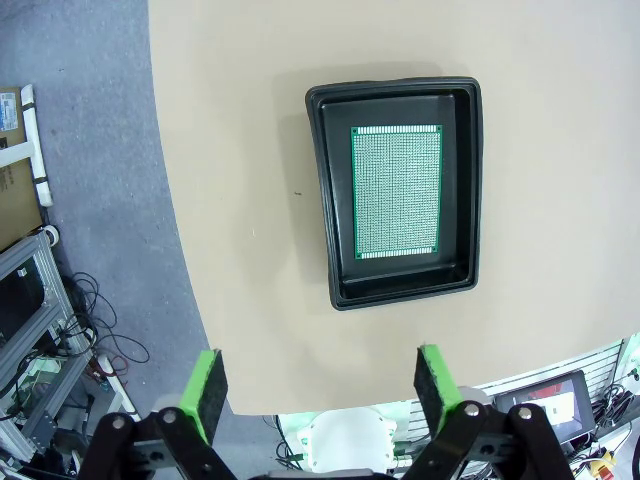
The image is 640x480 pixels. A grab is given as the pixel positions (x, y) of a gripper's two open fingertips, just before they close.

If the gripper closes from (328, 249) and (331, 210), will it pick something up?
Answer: No

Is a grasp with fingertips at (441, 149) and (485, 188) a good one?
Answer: No

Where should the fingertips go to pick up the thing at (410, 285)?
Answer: [[304, 202], [348, 202]]

